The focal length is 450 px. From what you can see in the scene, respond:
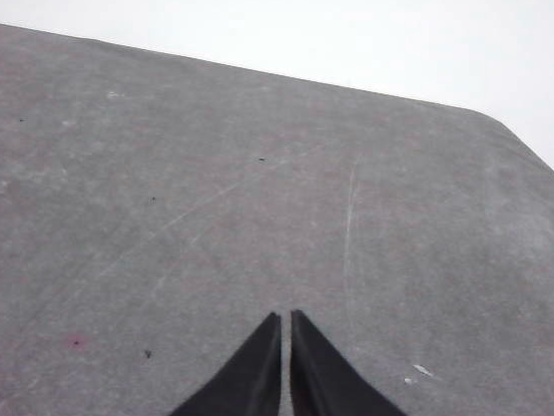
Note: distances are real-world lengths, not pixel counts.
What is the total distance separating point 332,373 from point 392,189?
0.380m

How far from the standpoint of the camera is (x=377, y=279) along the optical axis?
12.89 inches

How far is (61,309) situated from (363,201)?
26.5cm

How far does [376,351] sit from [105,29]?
596mm

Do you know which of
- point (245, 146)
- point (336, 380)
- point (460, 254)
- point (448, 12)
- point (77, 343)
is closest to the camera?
point (336, 380)

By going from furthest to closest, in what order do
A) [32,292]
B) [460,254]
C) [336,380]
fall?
1. [460,254]
2. [32,292]
3. [336,380]

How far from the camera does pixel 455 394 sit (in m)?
0.254

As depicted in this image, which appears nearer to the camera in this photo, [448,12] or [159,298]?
[159,298]

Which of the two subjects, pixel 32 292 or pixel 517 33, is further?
pixel 517 33

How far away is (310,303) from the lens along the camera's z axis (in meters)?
0.295

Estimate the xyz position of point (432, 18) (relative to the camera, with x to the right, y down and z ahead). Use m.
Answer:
(0.221, -0.269, 0.651)

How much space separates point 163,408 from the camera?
0.217m

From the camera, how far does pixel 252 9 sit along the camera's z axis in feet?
2.112

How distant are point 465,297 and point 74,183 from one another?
1.013 ft

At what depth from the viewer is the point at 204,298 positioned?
282 mm

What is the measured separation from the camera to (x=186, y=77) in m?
0.609

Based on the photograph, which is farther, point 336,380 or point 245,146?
point 245,146

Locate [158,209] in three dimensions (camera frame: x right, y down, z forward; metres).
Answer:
(-0.091, 0.001, 0.351)

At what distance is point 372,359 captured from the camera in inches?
10.40

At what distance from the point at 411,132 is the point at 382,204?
0.213 meters

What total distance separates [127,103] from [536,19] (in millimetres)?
576

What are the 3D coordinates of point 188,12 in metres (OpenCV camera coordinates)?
(-0.123, -0.273, 0.645)

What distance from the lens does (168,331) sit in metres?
0.255
